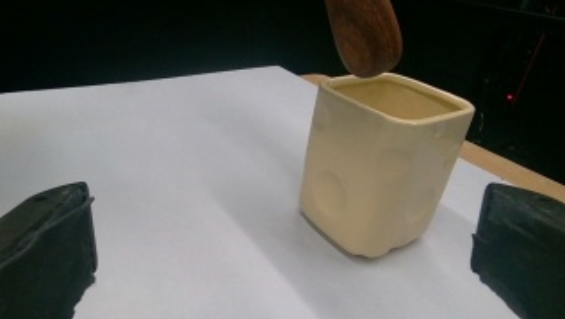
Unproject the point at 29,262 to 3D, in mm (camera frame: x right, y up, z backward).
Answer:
(-42, -17, -60)

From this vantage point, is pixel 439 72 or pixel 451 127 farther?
pixel 439 72

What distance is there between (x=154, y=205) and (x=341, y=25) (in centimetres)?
19.8

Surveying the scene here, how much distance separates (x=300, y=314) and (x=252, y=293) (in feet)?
0.107

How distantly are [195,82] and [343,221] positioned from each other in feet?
1.206

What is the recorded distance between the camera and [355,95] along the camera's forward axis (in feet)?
0.964

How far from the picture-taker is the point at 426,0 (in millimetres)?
1256

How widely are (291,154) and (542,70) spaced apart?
1725 millimetres

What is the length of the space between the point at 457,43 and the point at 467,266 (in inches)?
55.12

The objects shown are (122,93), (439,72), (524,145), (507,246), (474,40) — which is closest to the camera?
(507,246)

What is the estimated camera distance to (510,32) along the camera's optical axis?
64.48 inches

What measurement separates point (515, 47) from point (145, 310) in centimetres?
199.6

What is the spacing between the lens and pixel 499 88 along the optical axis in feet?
6.145

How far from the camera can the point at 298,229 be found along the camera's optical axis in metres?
0.303

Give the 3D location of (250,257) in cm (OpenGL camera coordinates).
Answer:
(-2.3, -6.9, -26.9)

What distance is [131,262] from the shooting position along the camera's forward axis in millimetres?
249

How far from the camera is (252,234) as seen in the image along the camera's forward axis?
29.0 centimetres

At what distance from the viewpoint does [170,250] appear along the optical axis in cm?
26.4

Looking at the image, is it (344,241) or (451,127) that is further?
(344,241)

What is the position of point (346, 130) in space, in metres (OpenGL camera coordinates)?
(0.040, 0.018, -0.249)

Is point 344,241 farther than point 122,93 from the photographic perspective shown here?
No

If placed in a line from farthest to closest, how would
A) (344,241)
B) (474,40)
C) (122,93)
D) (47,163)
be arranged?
1. (474,40)
2. (122,93)
3. (47,163)
4. (344,241)

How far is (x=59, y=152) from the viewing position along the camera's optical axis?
1.165 ft
